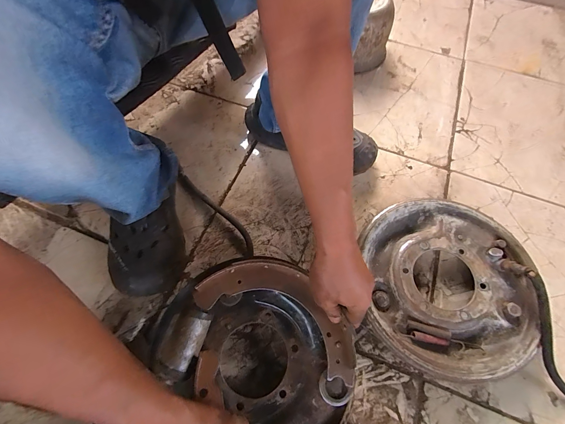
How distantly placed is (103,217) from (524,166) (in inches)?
34.09

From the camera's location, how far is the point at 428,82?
71.0 centimetres

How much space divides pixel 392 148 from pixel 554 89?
19.47 inches

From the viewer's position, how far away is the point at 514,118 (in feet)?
2.132

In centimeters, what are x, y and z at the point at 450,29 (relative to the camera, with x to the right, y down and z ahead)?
(50.8, -55.3, 81.8)

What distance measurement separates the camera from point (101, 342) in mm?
229

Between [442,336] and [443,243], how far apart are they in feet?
0.471

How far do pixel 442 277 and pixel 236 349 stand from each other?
1.192ft

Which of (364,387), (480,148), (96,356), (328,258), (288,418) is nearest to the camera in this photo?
(96,356)

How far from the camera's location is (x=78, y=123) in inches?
8.31

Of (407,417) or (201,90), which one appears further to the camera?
(201,90)

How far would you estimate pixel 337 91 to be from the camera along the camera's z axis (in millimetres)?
257

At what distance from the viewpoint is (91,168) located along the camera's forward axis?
0.717 ft

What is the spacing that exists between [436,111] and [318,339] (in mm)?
604

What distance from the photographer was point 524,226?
0.507 m

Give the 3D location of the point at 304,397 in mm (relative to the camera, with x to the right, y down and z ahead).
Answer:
(29, 244, 356)

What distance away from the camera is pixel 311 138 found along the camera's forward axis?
0.890 feet

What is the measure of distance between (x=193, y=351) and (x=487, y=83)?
0.901m

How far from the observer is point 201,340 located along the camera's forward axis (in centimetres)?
34.0

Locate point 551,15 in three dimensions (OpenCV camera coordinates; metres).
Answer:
(0.874, -0.639, 0.879)

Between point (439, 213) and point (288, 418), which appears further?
point (439, 213)

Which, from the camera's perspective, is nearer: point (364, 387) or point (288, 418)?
point (288, 418)

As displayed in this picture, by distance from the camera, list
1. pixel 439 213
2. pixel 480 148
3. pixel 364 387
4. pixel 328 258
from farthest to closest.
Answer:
pixel 480 148, pixel 439 213, pixel 364 387, pixel 328 258
